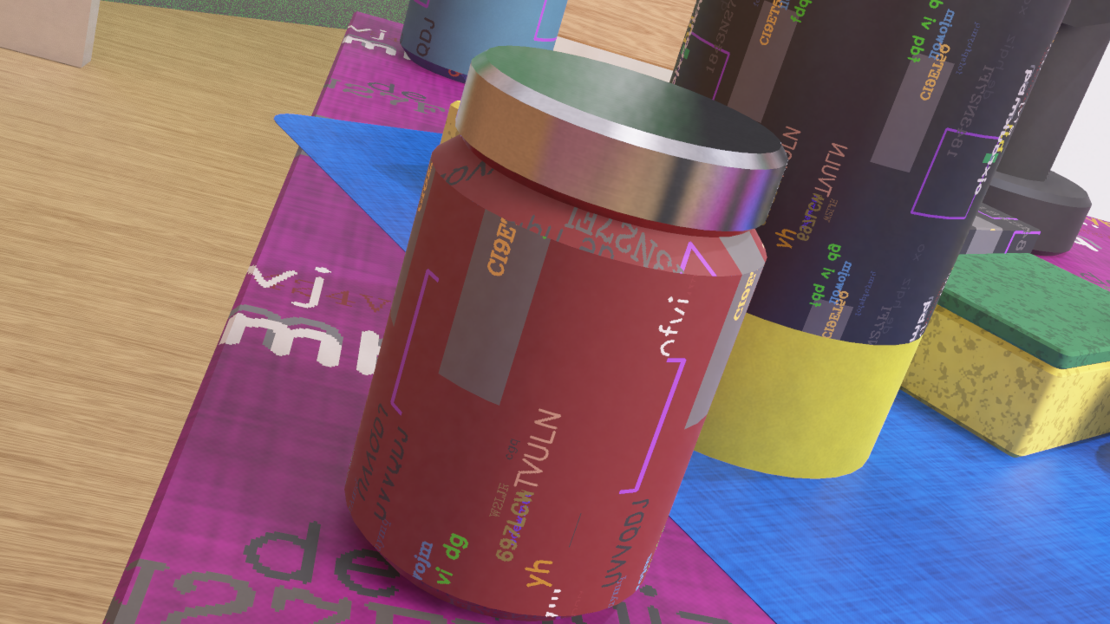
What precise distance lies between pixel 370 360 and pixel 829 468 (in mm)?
123

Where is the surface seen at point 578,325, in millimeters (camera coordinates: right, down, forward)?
(4, 2, 196)

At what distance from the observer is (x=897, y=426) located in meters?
0.370

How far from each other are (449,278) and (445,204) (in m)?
0.012

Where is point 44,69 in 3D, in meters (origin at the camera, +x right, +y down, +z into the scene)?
(-1.274, -0.605, 3.022)

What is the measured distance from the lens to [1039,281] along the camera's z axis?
0.434 m

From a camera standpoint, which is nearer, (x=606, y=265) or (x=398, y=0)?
(x=606, y=265)

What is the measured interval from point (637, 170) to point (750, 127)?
39 millimetres

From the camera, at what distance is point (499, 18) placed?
2.046ft

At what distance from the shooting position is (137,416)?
5.534ft

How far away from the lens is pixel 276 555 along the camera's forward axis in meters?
0.222

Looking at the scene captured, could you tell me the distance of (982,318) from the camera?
1.237ft

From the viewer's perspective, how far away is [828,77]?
0.278 m

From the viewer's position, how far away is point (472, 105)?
8.00 inches

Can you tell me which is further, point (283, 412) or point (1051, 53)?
point (1051, 53)

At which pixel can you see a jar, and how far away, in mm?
(558,332), 196 mm

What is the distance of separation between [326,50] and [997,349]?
3988 mm

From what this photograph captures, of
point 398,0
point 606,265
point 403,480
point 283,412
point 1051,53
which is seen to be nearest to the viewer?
point 606,265
